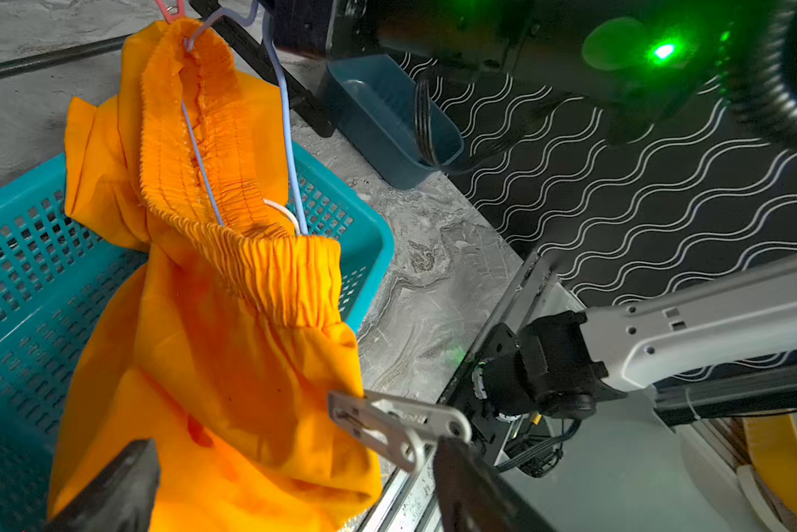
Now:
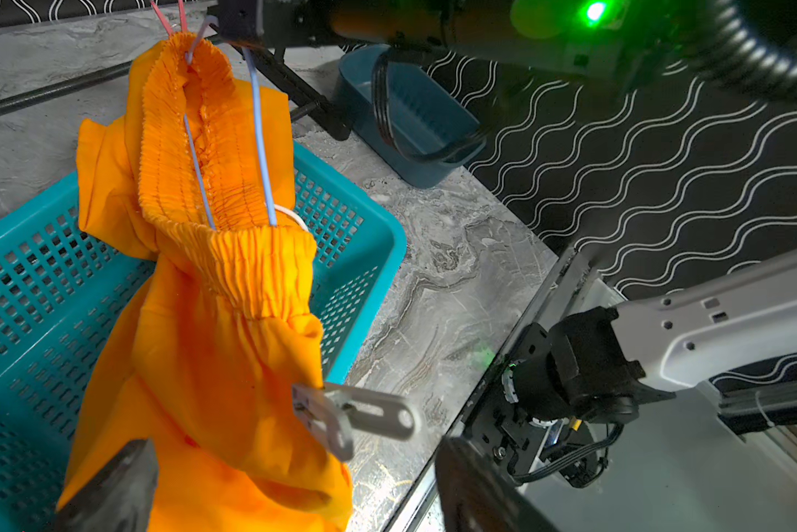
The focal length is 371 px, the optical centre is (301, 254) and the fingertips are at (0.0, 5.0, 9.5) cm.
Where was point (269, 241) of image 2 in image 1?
[304, 251]
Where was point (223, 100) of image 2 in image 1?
[223, 92]
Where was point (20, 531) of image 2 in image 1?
out of view
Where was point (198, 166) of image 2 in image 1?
[199, 159]
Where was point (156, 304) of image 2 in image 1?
[155, 298]
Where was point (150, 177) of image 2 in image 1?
[152, 168]
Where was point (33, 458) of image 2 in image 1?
[9, 453]
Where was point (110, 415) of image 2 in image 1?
[108, 413]
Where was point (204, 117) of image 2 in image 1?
[202, 107]
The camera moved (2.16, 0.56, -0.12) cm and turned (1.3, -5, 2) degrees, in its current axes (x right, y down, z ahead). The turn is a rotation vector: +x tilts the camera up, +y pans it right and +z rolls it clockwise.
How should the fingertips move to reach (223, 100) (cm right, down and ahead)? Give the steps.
In image 1: (223, 92)
Lens distortion: small
With the camera's turn undone = (223, 92) rotated by (-1.3, 5, -2) degrees = (252, 106)
Parallax in x = 252 - 223 = 29 px
Pixels from centre = 252 - 301 = -49 px
Depth = (focal length · move right - pixels from centre · move ahead) / parallax = (371 · 2.16 - (-49) · (-0.12)) / 29 = (801.36 - 5.88) / 29 = 795.48 / 29 = 27.4 cm
Right of the camera ≈ -5.7 cm
Down from the camera ≈ -10.6 cm
Offset = (right, down, depth) - fingertips = (-5.7, -10.6, 27.4) - (0.0, 5.0, 9.5) = (-5.7, -15.6, 17.9) cm
Between the fingers? no
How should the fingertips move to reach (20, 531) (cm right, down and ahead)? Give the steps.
In image 1: out of view, so can't triangulate
Estimated depth ≈ 18.7 cm
Right of the camera ≈ -14.2 cm
Down from the camera ≈ 13.1 cm
Offset = (right, down, depth) - fingertips = (-14.2, 13.1, 18.7) - (0.0, 5.0, 9.5) = (-14.2, 8.1, 9.2) cm
Between the fingers? no
